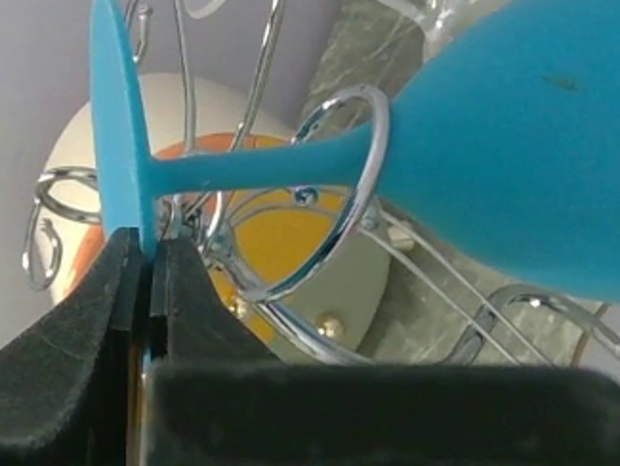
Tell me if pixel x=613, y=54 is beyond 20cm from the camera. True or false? false
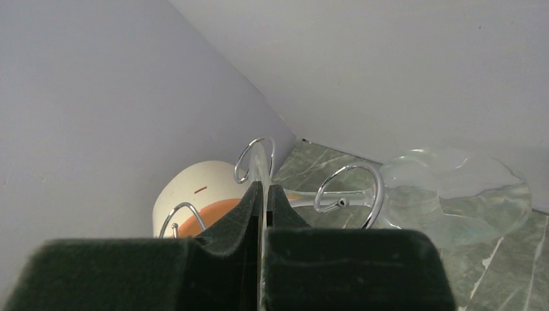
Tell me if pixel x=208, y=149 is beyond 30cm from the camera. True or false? true
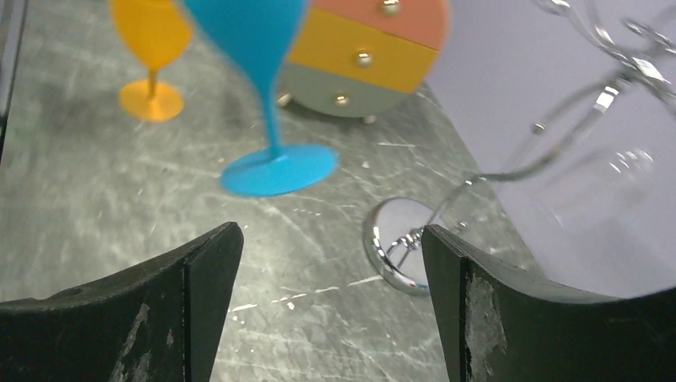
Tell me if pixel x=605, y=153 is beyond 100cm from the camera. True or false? false
